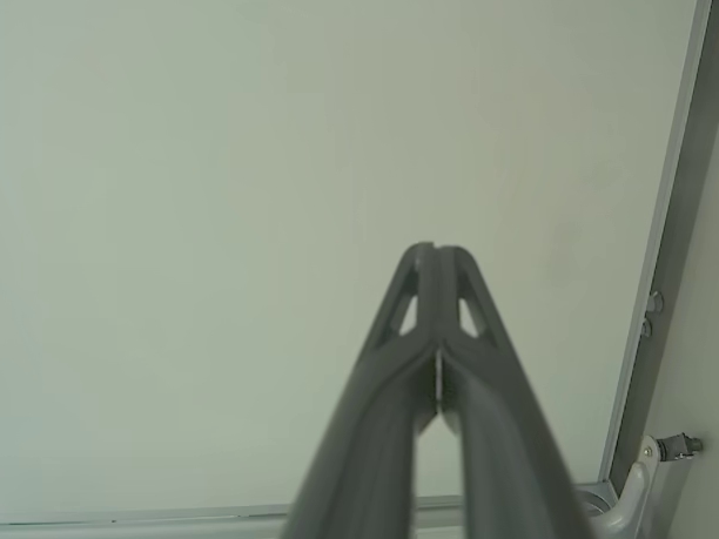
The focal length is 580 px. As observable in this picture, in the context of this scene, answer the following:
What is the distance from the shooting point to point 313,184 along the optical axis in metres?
0.79

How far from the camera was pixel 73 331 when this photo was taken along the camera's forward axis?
90.9 centimetres

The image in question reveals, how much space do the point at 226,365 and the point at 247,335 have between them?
0.07 metres

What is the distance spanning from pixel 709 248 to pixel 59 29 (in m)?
0.91

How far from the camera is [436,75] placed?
708 millimetres

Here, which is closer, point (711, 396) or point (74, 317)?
point (711, 396)

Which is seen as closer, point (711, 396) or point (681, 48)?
point (681, 48)

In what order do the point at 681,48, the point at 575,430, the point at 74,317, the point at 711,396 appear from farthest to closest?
1. the point at 575,430
2. the point at 74,317
3. the point at 711,396
4. the point at 681,48

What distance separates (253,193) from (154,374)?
35.1cm

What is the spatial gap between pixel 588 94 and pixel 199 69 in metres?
0.50

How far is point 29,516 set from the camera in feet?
3.65

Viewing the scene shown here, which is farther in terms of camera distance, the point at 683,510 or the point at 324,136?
the point at 683,510

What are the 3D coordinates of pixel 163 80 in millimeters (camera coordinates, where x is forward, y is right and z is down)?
(722, -243, -236)

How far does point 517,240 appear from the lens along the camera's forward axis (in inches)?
32.31

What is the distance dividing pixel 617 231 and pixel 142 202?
67.0 cm

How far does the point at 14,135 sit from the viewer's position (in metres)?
0.76

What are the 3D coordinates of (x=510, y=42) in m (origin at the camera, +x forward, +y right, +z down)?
(0.685, 0.189, -0.284)

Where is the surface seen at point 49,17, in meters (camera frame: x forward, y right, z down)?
(0.687, -0.367, -0.300)

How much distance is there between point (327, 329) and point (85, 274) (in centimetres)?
35.2

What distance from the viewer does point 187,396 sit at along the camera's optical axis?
0.97m

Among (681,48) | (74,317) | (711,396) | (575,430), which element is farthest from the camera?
(575,430)

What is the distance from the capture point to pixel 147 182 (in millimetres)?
789

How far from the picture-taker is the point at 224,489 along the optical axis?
1.07 meters
